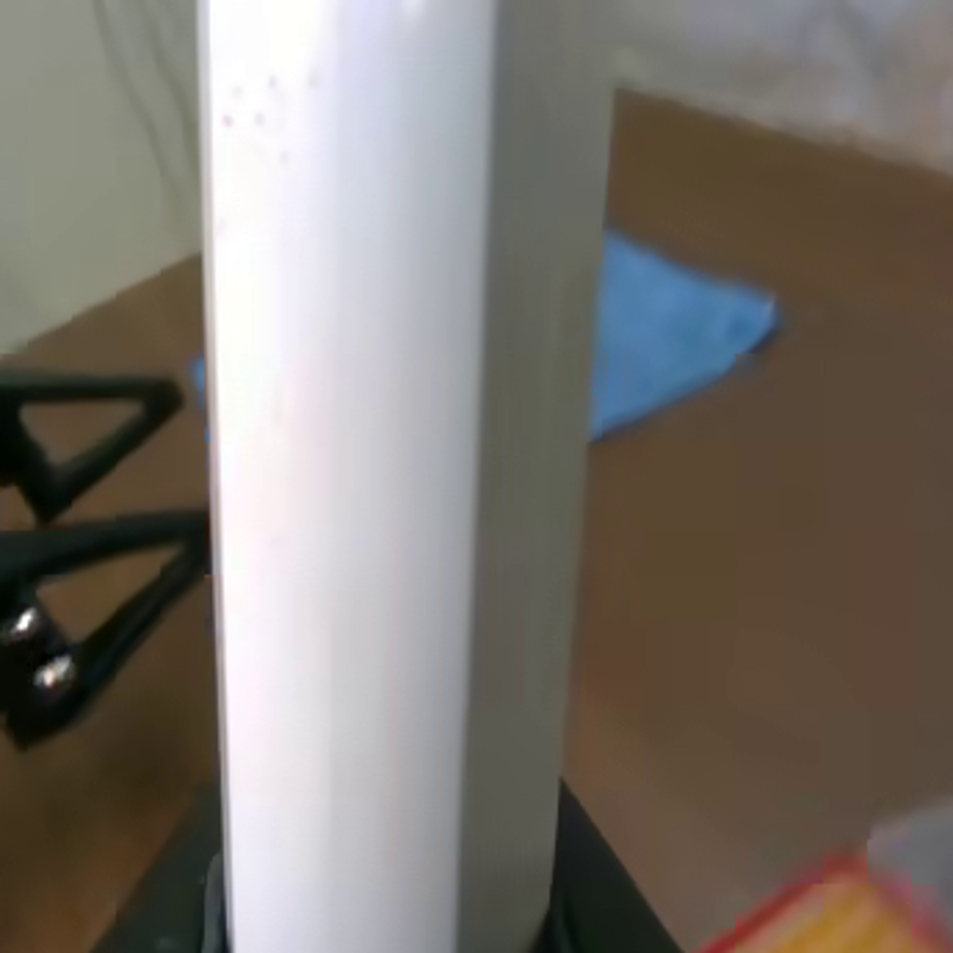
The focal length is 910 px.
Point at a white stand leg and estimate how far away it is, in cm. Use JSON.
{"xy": [401, 111], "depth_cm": 5.2}
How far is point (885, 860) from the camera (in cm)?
31.4
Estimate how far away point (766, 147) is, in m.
0.692
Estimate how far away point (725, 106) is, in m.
0.761
